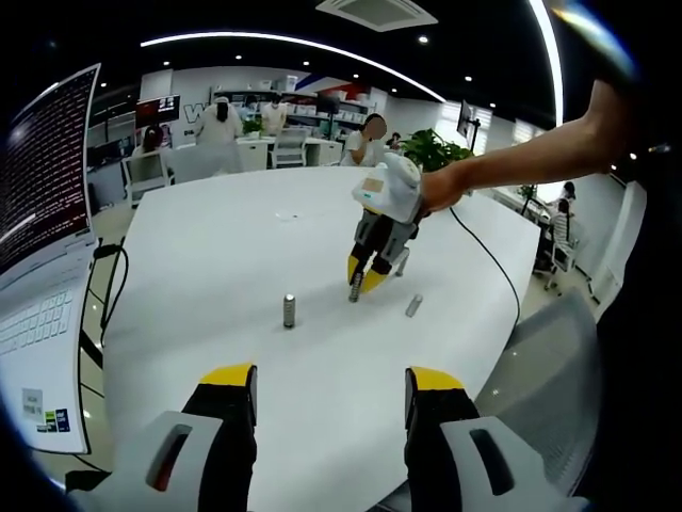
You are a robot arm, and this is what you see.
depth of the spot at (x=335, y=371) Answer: about 261 millimeters
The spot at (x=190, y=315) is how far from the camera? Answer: about 289 millimeters
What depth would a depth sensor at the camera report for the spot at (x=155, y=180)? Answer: about 1503 millimeters
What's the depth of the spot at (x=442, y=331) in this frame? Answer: about 334 millimeters
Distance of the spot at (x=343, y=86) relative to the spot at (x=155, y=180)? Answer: about 5910 millimeters
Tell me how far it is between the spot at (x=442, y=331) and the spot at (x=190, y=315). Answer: about 406 millimeters
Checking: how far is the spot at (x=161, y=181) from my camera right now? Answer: about 1570 millimeters
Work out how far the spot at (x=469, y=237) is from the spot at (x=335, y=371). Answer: about 686 millimeters
